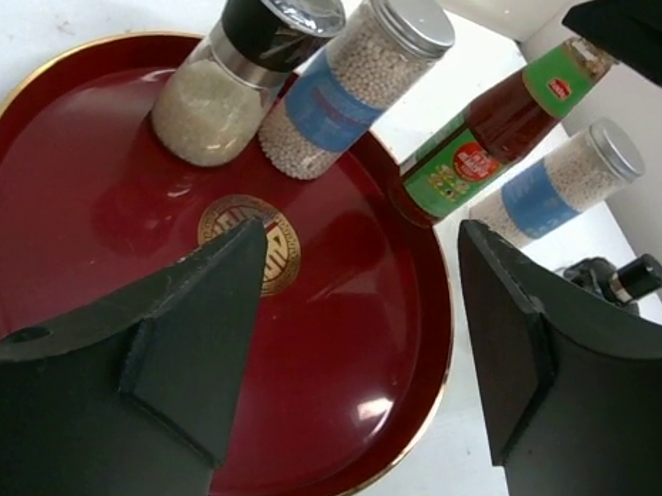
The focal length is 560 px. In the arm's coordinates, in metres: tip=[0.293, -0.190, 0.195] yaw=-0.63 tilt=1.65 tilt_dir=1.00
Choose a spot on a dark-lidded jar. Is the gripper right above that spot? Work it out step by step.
Dark-lidded jar: at (281, 12)
Spot straight below the gripper: (124, 428)
Offset right in the picture ~ -0.021 m (measured in the arm's xy plane; from this camera angle, the point appears right of the landing spot)
Offset up in the picture ~ 0.152 m
Picture right, in the arm's axes = (cos(yaw), sin(yaw)) = (cos(-0.63), sin(-0.63)) = (0.808, -0.589)
Picture up, in the arm's axes = (-sin(yaw), cos(yaw)) = (0.589, 0.808)
Move = offset right * picture right + offset up * picture up = -0.021 * (0.808, -0.589) + 0.152 * (0.589, 0.808) = (0.073, 0.135) m
New position = tip + move = (0.293, -0.190) + (0.073, 0.135) = (0.366, -0.055) m
Length of the move = sqrt(0.073**2 + 0.135**2) = 0.153 m
Lined up (within 0.02 m)? 0.153 >= 0.02, so no
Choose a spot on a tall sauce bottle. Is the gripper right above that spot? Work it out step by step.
Tall sauce bottle: at (507, 120)
Spot straight below the gripper: (124, 428)
Offset right in the picture ~ 0.132 m
Offset up in the picture ~ 0.173 m
Picture right, in the arm's axes = (cos(yaw), sin(yaw)) = (cos(-0.63), sin(-0.63)) = (0.808, -0.589)
Picture up, in the arm's axes = (-sin(yaw), cos(yaw)) = (0.589, 0.808)
Move = offset right * picture right + offset up * picture up = 0.132 * (0.808, -0.589) + 0.173 * (0.589, 0.808) = (0.209, 0.062) m
New position = tip + move = (0.293, -0.190) + (0.209, 0.062) = (0.502, -0.128) m
Length of the move = sqrt(0.209**2 + 0.062**2) = 0.218 m
Lined up (within 0.02 m)? 0.218 >= 0.02, so no
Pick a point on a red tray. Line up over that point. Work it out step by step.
Red tray: at (79, 205)
Spot straight below the gripper: (124, 428)
Offset right in the picture ~ -0.057 m
Offset up in the picture ~ 0.099 m
Picture right, in the arm's axes = (cos(yaw), sin(yaw)) = (cos(-0.63), sin(-0.63)) = (0.808, -0.589)
Picture up, in the arm's axes = (-sin(yaw), cos(yaw)) = (0.589, 0.808)
Move = offset right * picture right + offset up * picture up = -0.057 * (0.808, -0.589) + 0.099 * (0.589, 0.808) = (0.012, 0.114) m
New position = tip + move = (0.293, -0.190) + (0.012, 0.114) = (0.305, -0.076) m
Length of the move = sqrt(0.012**2 + 0.114**2) = 0.115 m
Lined up to begin with (within 0.02 m)? 0.115 >= 0.02, so no
